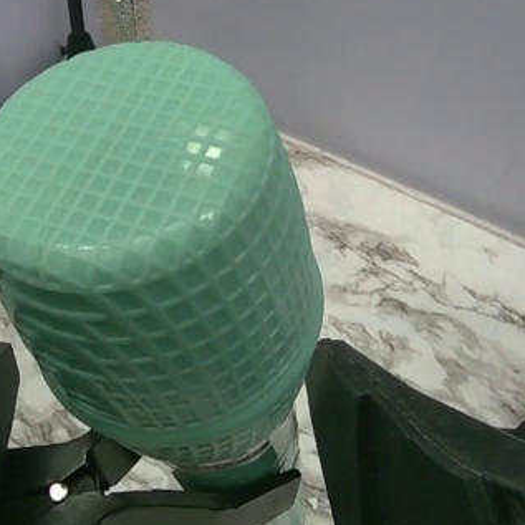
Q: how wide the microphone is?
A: The microphone: about 1.5 inches.
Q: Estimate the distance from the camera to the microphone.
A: It's 2.7 inches away.
